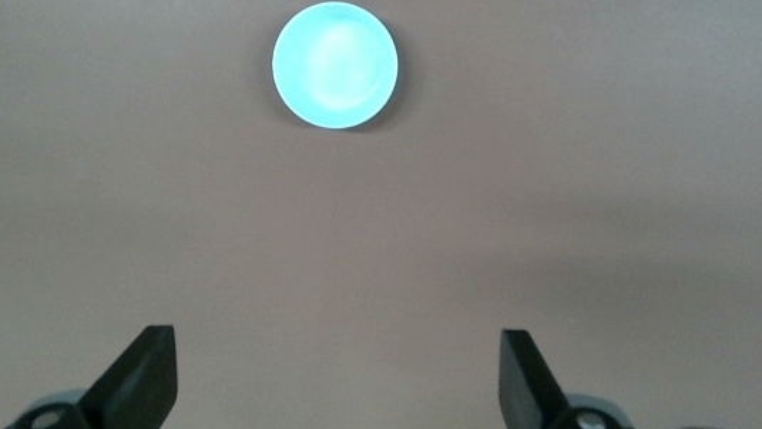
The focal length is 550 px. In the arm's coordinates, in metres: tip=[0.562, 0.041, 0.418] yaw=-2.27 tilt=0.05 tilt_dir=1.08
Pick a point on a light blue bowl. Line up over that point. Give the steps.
Light blue bowl: pixel (336, 56)
Where the gripper would land: (385, 146)
Error right in the image ≈ -0.048 m
Error up in the image ≈ 0.094 m
Image right, in the arm's axes = (cos(yaw), sin(yaw)) = (cos(-2.27), sin(-2.27)) = (-0.644, -0.765)
Image up, in the arm's axes = (-sin(yaw), cos(yaw)) = (0.765, -0.644)
Move = error right * image right + error up * image up = -0.048 * (-0.644, -0.765) + 0.094 * (0.765, -0.644) = (0.103, -0.024) m
New position = tip + move = (0.562, 0.041) + (0.103, -0.024) = (0.665, 0.017) m
Length of the move = sqrt(0.103^2 + (-0.024)^2) = 0.106 m
Lined up to begin with (within 0.02 m)? 0.106 >= 0.02, so no
